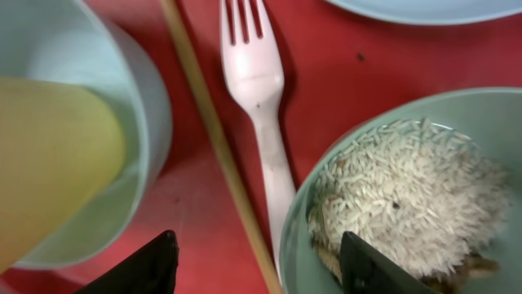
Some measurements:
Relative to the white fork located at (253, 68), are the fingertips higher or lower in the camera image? Lower.
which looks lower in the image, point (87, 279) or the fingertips Point (87, 279).
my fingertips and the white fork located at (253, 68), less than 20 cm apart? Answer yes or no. Yes.
